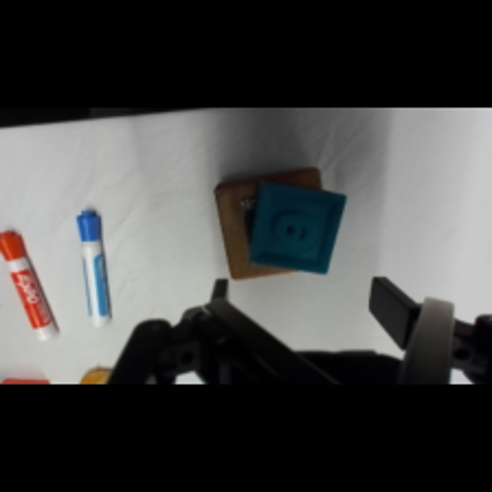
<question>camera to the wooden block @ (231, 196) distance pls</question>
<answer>21.9 cm.</answer>
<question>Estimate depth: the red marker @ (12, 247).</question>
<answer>26.7 cm.</answer>
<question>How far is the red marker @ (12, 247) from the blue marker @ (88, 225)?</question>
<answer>8.7 cm.</answer>
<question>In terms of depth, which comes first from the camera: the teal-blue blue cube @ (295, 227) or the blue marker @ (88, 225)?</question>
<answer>The teal-blue blue cube.</answer>
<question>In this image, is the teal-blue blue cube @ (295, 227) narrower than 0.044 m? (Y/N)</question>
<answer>N.</answer>
